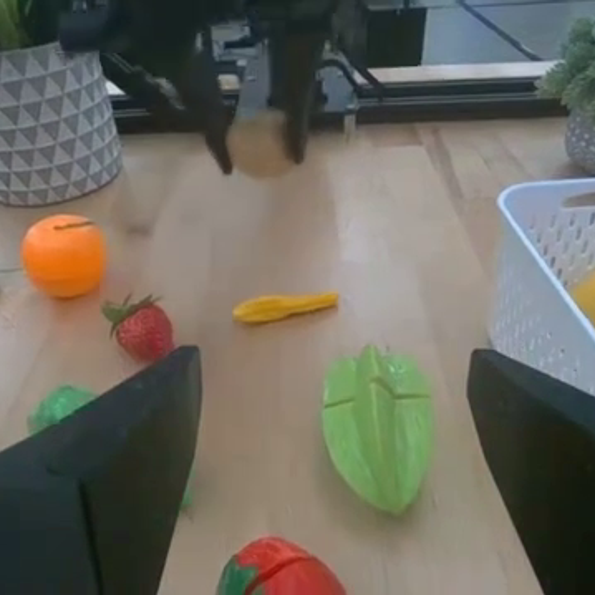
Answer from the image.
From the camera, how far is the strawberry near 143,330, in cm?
I'd say 29.9 centimeters.
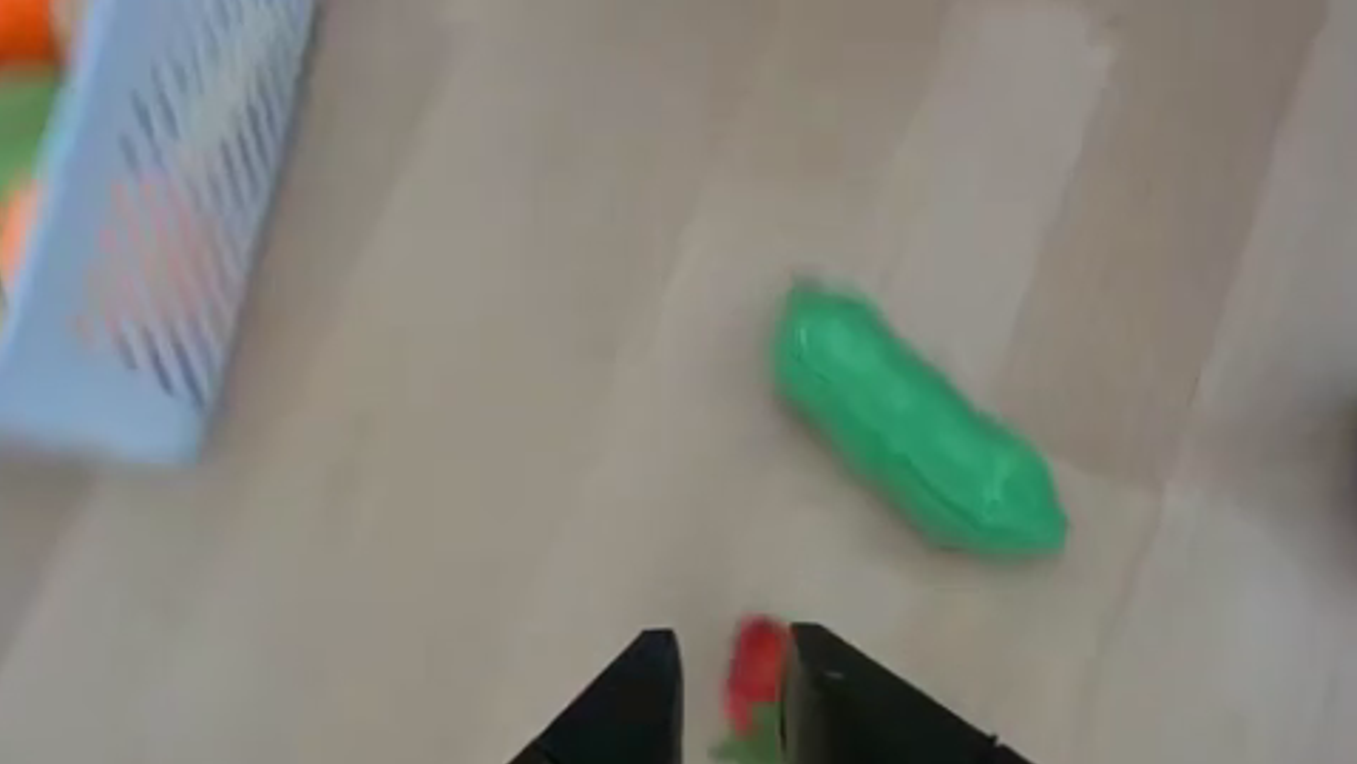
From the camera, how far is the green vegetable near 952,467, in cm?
I'd say 21.1 centimeters.
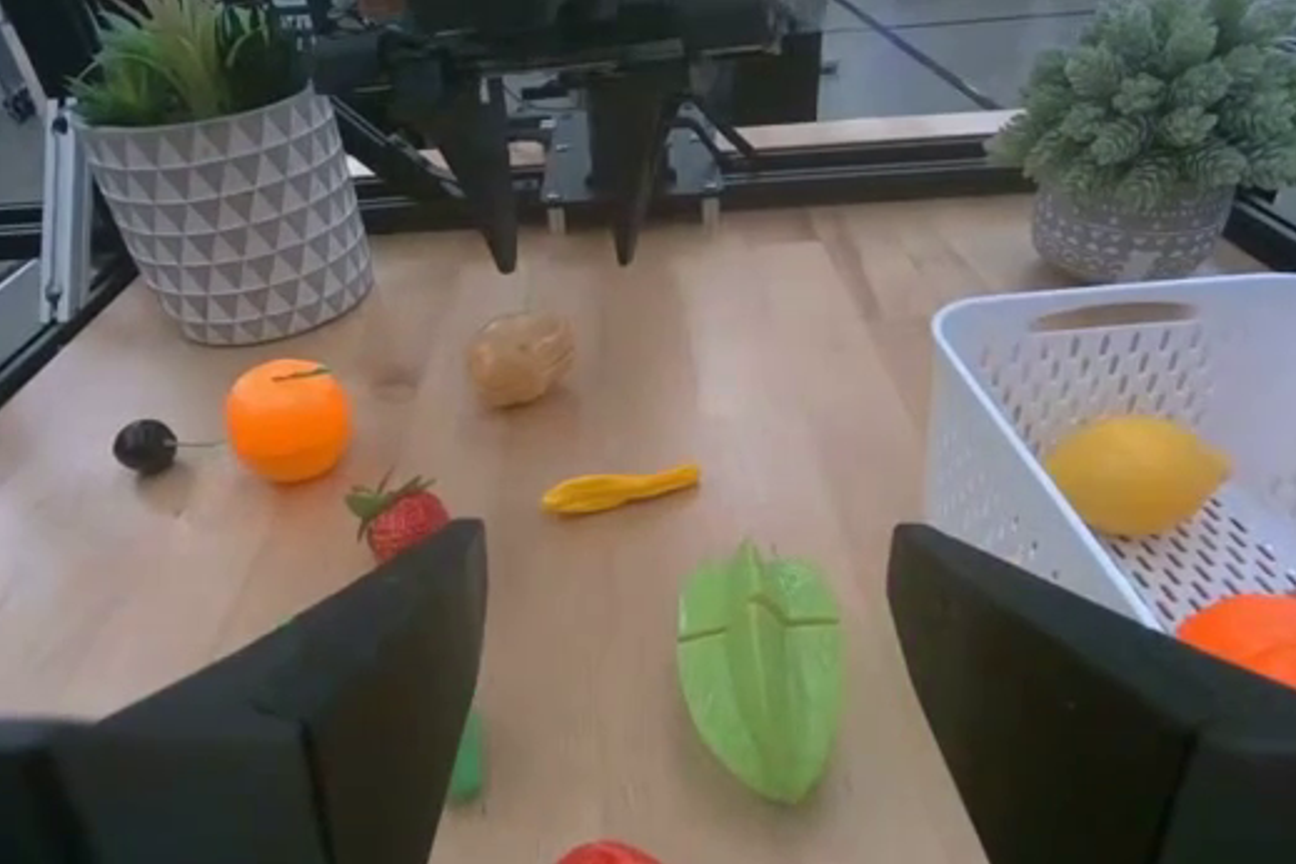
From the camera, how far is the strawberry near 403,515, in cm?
I'd say 30.3 centimeters.
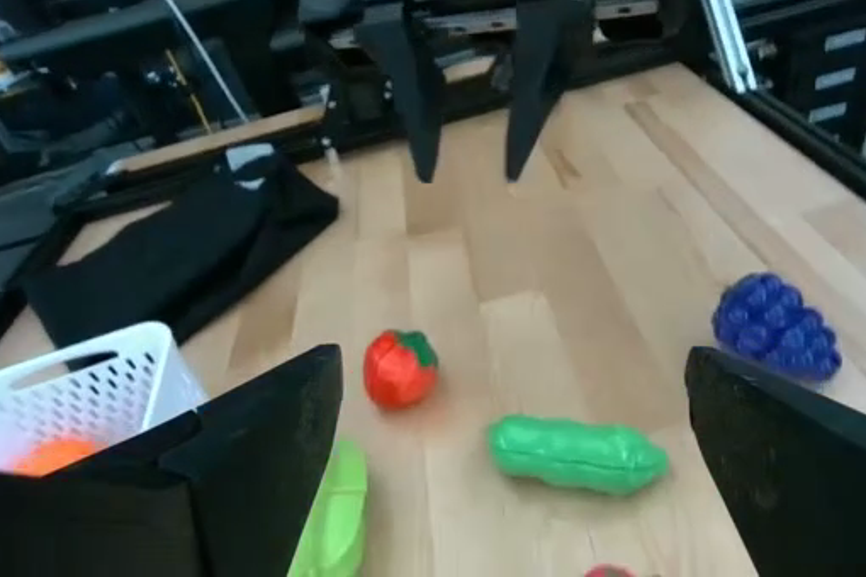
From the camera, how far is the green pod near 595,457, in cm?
I'd say 25.7 centimeters.
